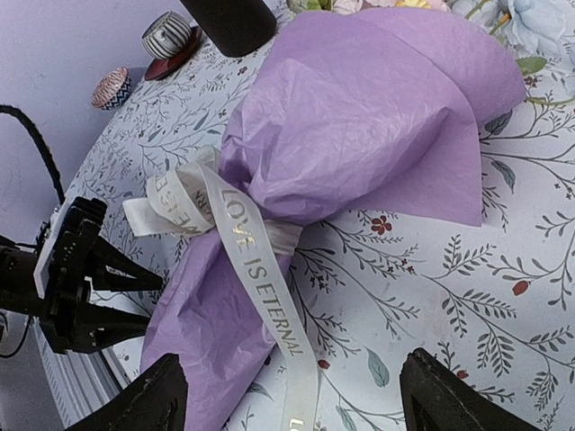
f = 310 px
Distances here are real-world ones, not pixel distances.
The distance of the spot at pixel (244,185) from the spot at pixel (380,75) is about 10.1 cm.
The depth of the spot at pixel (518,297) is 13.8 cm.
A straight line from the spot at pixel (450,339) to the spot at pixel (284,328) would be 9.7 cm long.
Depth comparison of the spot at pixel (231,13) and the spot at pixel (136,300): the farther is the spot at pixel (231,13).
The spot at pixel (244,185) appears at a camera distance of 18.4 cm.
